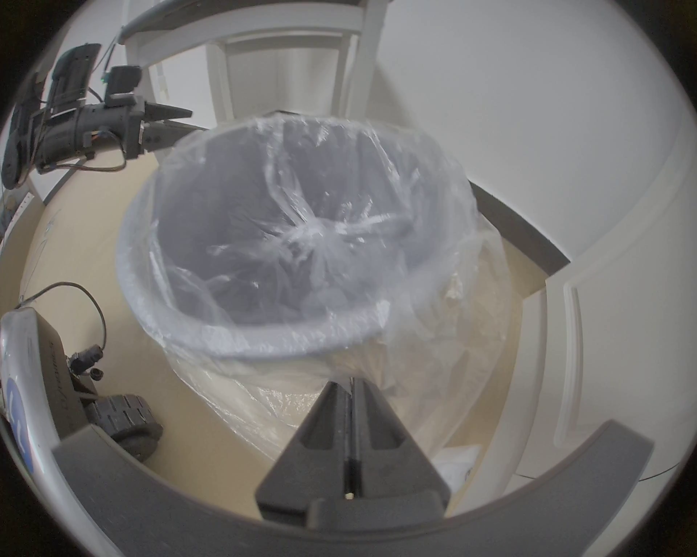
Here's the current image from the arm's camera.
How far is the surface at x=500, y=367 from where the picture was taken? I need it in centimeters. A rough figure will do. 29
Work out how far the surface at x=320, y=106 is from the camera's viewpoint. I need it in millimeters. 511
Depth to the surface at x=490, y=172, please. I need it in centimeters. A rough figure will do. 39
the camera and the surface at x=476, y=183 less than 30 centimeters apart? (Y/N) N
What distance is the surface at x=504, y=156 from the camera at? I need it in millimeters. 342
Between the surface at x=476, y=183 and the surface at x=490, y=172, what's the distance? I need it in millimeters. 55
